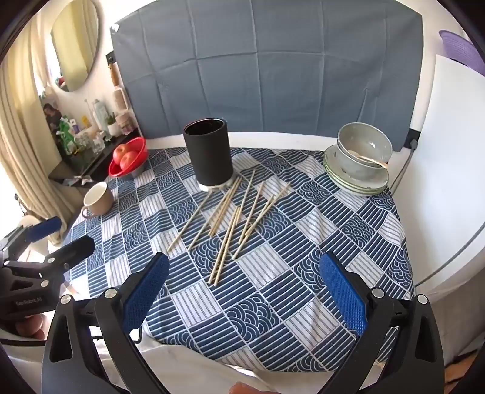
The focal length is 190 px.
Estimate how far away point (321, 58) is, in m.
0.41
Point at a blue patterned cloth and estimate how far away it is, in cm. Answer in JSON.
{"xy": [272, 315], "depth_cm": 27.5}
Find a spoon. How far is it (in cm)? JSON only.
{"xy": [382, 164], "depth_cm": 31.2}
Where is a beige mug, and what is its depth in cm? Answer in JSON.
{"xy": [98, 200], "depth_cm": 42.9}
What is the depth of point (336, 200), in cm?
43.2
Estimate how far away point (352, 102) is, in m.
0.49
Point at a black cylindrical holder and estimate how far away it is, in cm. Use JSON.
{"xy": [206, 137], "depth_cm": 38.8}
